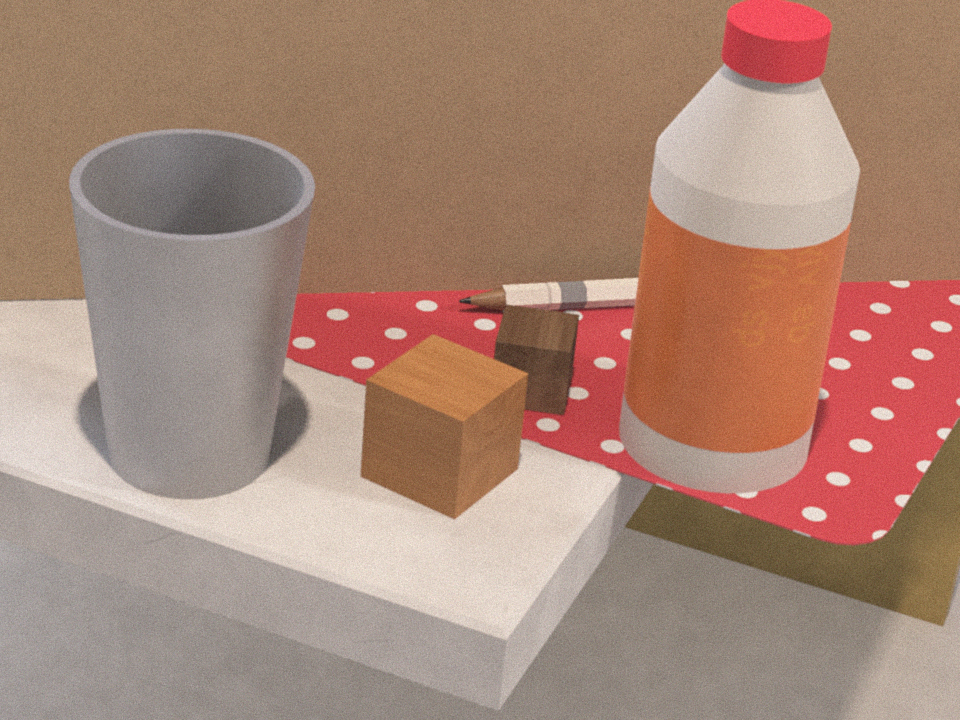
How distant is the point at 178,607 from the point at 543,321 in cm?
107.2

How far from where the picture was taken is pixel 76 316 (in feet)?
2.48

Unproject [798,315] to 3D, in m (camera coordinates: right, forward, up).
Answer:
(0.094, 0.665, 0.013)

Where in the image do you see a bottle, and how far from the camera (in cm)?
[741, 262], 65.2 cm

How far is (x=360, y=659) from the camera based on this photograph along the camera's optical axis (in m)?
0.65

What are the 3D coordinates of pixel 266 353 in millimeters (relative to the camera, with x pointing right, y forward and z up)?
(-62, 650, 2)

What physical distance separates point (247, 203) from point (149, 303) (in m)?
0.06

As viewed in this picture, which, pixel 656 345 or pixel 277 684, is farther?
pixel 277 684

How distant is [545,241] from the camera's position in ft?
2.57

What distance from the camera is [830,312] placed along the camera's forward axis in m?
0.68

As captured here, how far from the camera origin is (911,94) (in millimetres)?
779

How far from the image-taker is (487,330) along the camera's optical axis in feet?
2.51

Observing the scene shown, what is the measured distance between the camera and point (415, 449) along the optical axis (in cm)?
66.9

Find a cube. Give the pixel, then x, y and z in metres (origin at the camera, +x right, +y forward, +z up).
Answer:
(539, 353), at (0.019, 0.713, 0.002)

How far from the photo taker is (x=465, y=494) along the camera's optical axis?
0.67 metres

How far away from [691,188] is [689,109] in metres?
0.03

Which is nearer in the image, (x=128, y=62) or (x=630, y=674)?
(x=128, y=62)

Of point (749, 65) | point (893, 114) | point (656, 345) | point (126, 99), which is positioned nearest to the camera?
point (749, 65)

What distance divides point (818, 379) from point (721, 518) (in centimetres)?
116.1
